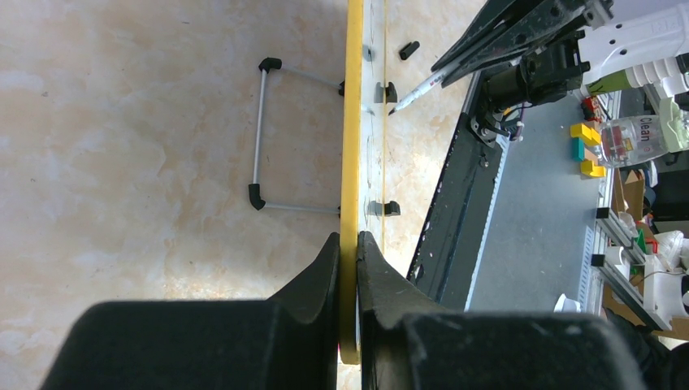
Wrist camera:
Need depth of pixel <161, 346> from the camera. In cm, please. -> That's 3.1 cm.
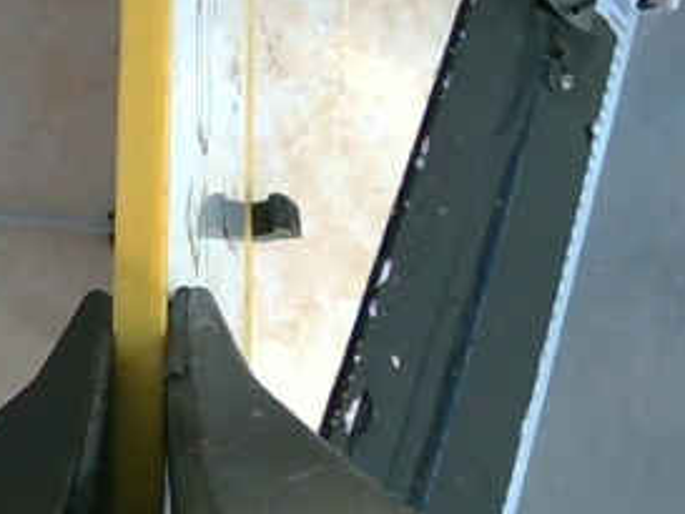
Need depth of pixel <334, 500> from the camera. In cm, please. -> That's 8.2 cm.
